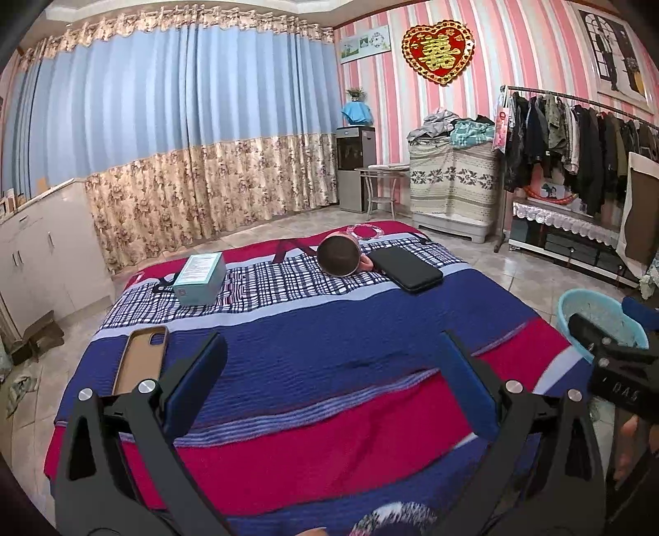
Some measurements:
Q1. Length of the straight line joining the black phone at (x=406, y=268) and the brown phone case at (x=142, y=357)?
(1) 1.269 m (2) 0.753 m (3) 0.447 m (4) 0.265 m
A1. 3

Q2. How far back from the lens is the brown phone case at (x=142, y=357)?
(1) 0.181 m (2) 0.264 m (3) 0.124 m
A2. 2

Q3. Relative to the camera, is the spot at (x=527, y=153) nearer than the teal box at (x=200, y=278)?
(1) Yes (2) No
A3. 2

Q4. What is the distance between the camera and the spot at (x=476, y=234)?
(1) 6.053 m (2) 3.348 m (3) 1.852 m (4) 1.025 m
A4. 3

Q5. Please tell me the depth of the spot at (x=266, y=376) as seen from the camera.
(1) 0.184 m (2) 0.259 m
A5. 2

